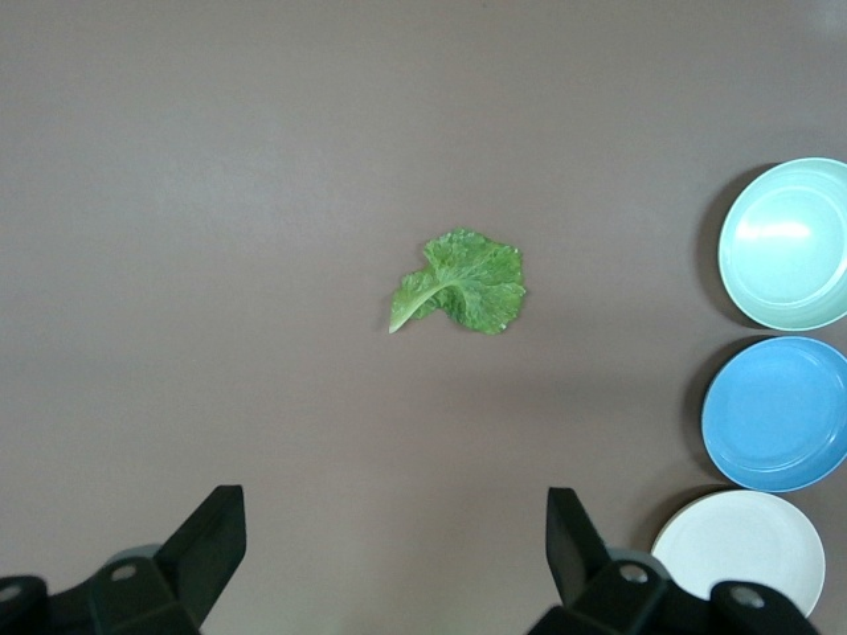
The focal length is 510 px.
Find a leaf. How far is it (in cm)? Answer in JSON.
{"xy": [471, 278], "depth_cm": 60.5}
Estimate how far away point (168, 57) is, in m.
0.571
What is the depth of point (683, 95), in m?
0.585
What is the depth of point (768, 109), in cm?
58.9
